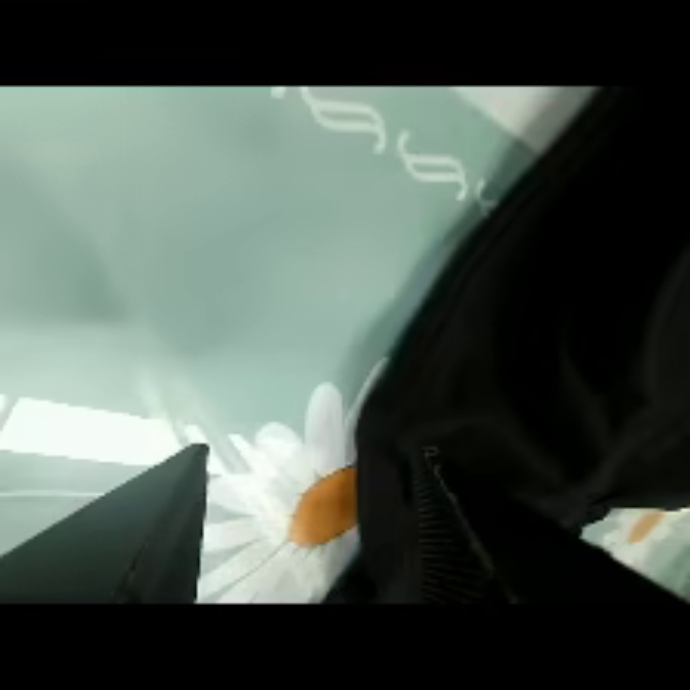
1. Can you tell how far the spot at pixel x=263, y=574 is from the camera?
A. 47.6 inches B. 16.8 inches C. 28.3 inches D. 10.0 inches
D
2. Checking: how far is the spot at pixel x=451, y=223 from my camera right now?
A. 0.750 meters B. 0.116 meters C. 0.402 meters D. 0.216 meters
D
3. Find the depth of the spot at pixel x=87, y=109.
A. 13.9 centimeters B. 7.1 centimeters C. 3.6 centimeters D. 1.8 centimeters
A
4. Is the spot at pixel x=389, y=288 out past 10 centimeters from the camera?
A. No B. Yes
B
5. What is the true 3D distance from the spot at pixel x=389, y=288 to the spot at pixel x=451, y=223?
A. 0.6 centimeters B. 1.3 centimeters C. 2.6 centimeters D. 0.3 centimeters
C
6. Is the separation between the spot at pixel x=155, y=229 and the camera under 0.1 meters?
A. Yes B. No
B
